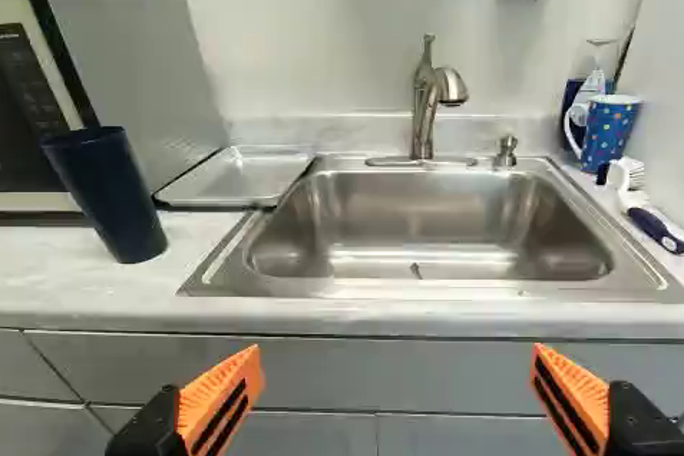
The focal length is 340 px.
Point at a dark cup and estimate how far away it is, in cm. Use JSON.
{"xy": [95, 165], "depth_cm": 39.1}
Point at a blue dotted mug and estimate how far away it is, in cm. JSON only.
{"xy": [611, 112], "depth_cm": 63.0}
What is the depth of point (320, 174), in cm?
74.6
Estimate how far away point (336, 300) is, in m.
0.41
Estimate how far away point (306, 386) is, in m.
0.48
